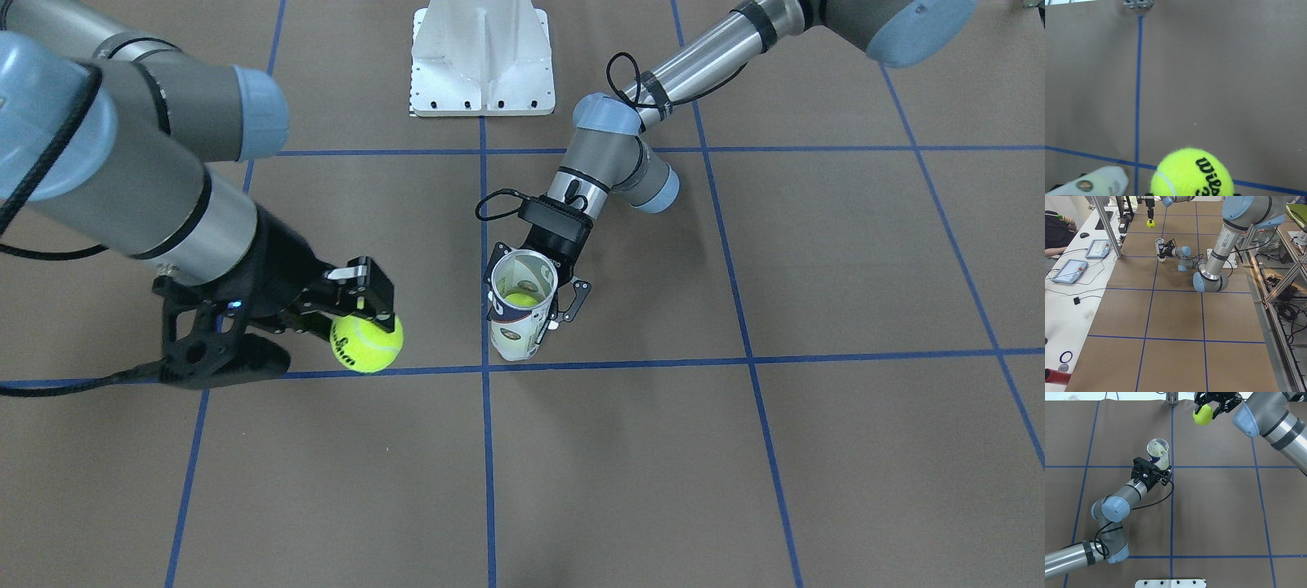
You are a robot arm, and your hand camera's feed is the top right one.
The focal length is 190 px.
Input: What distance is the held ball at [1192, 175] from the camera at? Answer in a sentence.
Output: In this image, the depth of the held ball at [1192, 175] is roughly 14.3 cm.
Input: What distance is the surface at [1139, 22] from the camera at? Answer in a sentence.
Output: In this image, the depth of the surface at [1139, 22] is roughly 46.5 cm.
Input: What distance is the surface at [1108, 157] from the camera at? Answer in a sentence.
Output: In this image, the depth of the surface at [1108, 157] is roughly 48.5 cm.
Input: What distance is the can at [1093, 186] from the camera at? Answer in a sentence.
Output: In this image, the depth of the can at [1093, 186] is roughly 33.8 cm.
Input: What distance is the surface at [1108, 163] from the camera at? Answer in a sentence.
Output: In this image, the depth of the surface at [1108, 163] is roughly 48.5 cm.
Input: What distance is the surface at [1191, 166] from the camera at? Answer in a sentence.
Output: In this image, the depth of the surface at [1191, 166] is roughly 14.9 cm.
